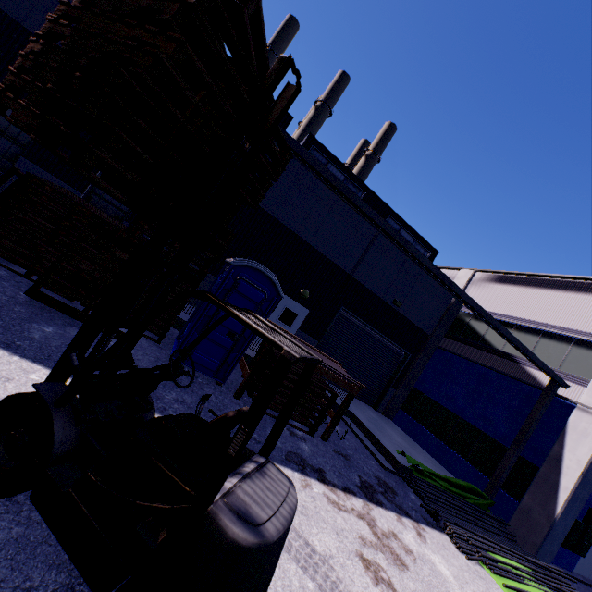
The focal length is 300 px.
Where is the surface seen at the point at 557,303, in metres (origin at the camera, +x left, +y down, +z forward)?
(-11.21, 0.34, 12.70)

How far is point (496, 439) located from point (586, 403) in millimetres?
3355

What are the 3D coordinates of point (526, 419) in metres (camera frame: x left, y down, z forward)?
(-8.38, 4.48, 10.74)

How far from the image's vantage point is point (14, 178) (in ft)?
32.2

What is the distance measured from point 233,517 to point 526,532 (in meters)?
12.6

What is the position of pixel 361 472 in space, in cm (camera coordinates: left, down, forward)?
(-164, 444, 745)

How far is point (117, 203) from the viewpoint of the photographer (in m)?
10.9

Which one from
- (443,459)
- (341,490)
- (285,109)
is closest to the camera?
(285,109)

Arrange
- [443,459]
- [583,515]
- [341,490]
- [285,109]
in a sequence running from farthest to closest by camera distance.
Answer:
1. [443,459]
2. [583,515]
3. [341,490]
4. [285,109]

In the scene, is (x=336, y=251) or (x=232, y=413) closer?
(x=232, y=413)

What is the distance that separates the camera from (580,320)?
11688 mm

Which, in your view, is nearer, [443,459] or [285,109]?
[285,109]

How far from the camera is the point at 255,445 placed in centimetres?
552

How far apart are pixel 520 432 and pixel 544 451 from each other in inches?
35.3

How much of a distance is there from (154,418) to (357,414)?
34.7 ft

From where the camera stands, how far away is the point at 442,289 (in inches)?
629

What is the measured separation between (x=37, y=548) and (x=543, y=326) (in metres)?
16.3

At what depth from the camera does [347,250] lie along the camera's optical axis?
13.9m

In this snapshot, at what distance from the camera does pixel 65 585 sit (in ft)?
6.82

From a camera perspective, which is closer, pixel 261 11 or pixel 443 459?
pixel 261 11

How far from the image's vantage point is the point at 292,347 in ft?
8.19

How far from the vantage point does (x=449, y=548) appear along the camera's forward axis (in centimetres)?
642

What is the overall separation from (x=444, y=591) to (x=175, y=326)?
27.8 feet
